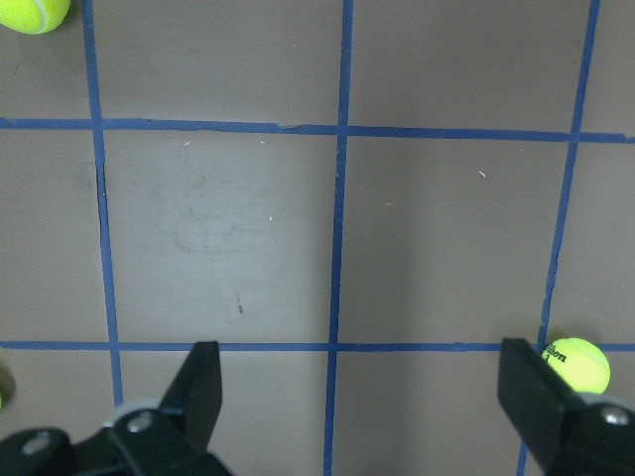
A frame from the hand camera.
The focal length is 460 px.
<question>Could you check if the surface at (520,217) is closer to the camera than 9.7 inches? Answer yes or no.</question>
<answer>No.</answer>
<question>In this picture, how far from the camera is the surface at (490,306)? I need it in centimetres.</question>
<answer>Its depth is about 52.2 centimetres.</answer>
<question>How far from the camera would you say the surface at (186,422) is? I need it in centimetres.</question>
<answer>About 11.1 centimetres from the camera.</answer>
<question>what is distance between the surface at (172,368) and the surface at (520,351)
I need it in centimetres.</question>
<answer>46.5 centimetres or so.</answer>
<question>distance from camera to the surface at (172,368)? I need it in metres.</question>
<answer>I'd estimate 0.519 metres.</answer>
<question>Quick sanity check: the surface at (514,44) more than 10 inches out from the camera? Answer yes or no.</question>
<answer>Yes.</answer>
